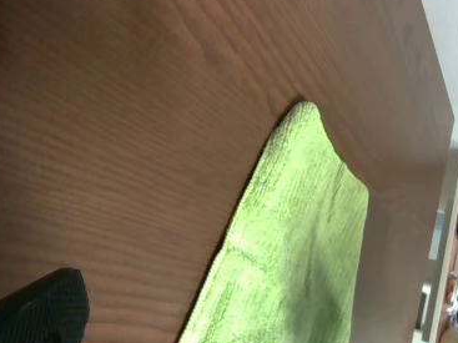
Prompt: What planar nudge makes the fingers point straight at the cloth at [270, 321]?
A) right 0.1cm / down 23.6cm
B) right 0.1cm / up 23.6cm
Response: A

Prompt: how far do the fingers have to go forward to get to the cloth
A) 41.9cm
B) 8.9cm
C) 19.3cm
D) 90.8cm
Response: C

